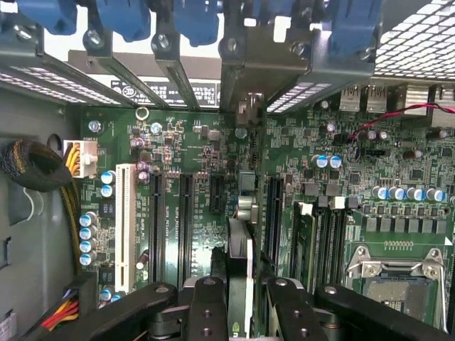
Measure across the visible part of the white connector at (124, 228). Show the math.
Physical size ≈ 1.3 cm
Opposite edges: (115, 228), (135, 228)
Size in pixels = 135 - 115 = 20 px
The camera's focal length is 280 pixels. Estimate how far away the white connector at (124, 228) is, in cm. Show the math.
Depth = focal length · physical size / size in pixels = 280 · 1.3 / 20 = 18.2 cm
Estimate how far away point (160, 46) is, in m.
0.08
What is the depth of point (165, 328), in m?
0.09
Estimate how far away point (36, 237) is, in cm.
16.1
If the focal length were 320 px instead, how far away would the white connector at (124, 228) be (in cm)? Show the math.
Depth = focal length · physical size / size in pixels = 320 · 1.3 / 20 = 20.8 cm
